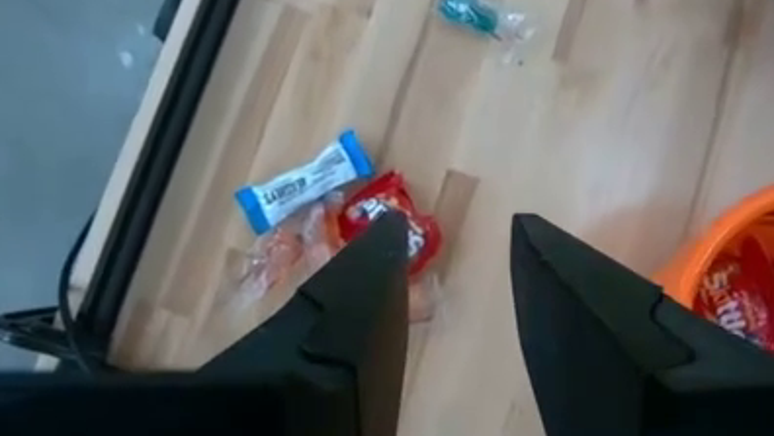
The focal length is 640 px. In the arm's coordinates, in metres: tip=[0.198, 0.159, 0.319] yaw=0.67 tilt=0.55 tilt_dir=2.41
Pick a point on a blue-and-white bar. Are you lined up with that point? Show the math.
Blue-and-white bar: at (301, 180)
Spot straight below the gripper: (472, 252)
Gap right in the image ≈ -0.114 m
Gap up in the image ≈ 0.048 m
Image right, in the arm's axes = (cos(yaw), sin(yaw)) = (cos(0.67), sin(0.67)) = (0.784, 0.621)
Image up, in the arm's axes = (-sin(yaw), cos(yaw)) = (-0.621, 0.784)
Move = gap right × image right + gap up × image up = -0.114 × (0.784, 0.621) + 0.048 × (-0.621, 0.784) = (-0.119, -0.033) m
New position = tip + move = (0.198, 0.159) + (-0.119, -0.033) = (0.079, 0.126) m
Distance to move = √((-0.119)² + (-0.033)²) = 0.123 m
Lined up (within 0.02 m)? 0.123 ≥ 0.02, so no
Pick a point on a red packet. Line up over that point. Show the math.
Red packet: at (378, 196)
Spot straight below the gripper: (472, 252)
Gap right in the image ≈ -0.060 m
Gap up in the image ≈ 0.036 m
Image right, in the arm's axes = (cos(yaw), sin(yaw)) = (cos(0.67), sin(0.67)) = (0.784, 0.621)
Image up, in the arm's axes = (-sin(yaw), cos(yaw)) = (-0.621, 0.784)
Move = gap right × image right + gap up × image up = -0.060 × (0.784, 0.621) + 0.036 × (-0.621, 0.784) = (-0.069, -0.009) m
New position = tip + move = (0.198, 0.159) + (-0.069, -0.009) = (0.129, 0.150) m
Distance to move = √((-0.069)² + (-0.009)²) = 0.070 m
Lined up to begin with (within 0.02 m)? 0.070 ≥ 0.02, so no
